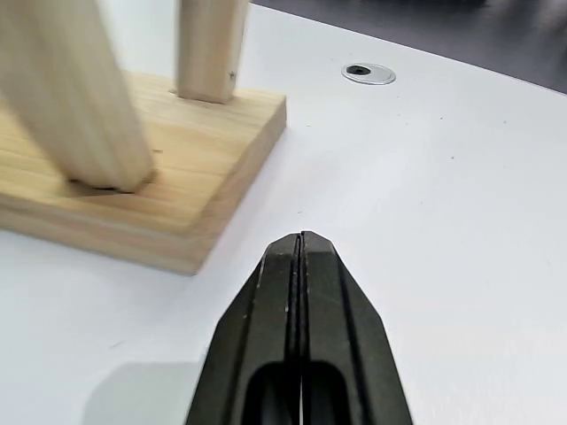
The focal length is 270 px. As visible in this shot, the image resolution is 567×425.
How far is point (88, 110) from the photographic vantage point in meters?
0.096

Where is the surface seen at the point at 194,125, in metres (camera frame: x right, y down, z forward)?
(-0.062, -0.063, 0.169)

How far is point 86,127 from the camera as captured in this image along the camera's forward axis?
0.328ft

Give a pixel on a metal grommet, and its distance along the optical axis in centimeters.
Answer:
(369, 73), 31.3 centimeters

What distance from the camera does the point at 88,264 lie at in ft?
0.424

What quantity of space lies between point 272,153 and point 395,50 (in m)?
0.293

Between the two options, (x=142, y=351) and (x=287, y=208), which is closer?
(x=142, y=351)

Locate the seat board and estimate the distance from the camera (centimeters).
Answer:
[151,196], 12.4 centimeters

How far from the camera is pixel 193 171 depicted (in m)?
0.138

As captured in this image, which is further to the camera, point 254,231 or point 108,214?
point 254,231

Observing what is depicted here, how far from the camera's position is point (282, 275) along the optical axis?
0.070 m

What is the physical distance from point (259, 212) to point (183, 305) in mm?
65

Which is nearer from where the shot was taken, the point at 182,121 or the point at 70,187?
the point at 70,187

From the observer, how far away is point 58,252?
132 mm

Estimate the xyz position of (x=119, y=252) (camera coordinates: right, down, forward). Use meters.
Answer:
(-0.083, 0.013, 0.129)

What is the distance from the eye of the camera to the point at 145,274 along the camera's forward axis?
128 mm

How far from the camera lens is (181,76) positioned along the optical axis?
0.587 feet

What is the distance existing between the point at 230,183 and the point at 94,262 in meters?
0.076

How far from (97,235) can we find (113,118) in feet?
0.178
